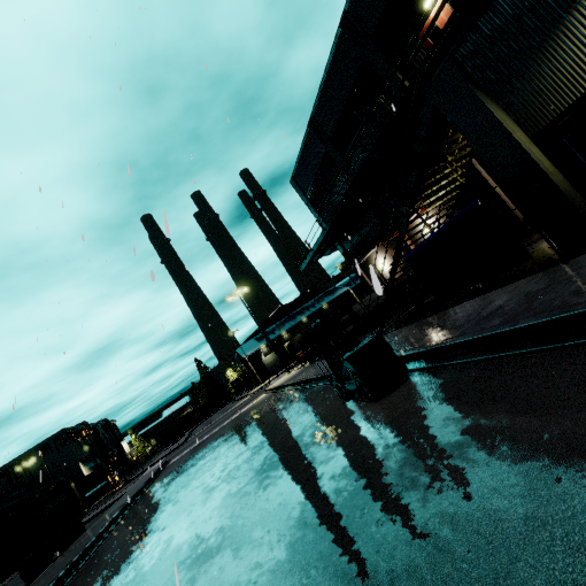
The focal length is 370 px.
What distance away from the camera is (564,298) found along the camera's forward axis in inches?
220

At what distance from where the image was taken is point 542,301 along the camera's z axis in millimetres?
6134

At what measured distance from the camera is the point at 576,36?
19.0ft

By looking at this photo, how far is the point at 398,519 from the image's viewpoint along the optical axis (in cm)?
382

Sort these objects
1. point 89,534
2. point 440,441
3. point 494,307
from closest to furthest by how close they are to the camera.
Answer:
point 440,441 < point 494,307 < point 89,534

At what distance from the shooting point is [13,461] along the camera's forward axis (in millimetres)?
76754

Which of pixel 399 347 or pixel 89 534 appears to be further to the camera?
pixel 89 534

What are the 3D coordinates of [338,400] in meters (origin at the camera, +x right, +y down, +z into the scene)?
(1.37, 3.16, 11.18)

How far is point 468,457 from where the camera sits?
13.1ft

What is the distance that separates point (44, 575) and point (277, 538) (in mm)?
16643

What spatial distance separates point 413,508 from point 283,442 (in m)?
7.36

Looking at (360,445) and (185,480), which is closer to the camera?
(360,445)

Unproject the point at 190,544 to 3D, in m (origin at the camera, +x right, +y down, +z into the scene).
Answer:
(-2.03, 4.95, 7.69)

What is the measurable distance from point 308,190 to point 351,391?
86.1ft

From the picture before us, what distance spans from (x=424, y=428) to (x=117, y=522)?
18503mm

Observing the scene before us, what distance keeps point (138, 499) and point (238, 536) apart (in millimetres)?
19617

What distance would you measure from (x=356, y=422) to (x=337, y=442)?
67 cm

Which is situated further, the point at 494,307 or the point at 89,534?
the point at 89,534

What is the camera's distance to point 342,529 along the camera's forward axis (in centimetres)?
436

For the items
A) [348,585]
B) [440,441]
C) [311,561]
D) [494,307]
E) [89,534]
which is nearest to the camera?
[348,585]

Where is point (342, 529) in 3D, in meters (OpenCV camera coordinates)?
(0.57, 2.66, 4.36)

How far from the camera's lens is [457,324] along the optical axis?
8704 mm

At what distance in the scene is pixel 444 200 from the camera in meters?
12.9
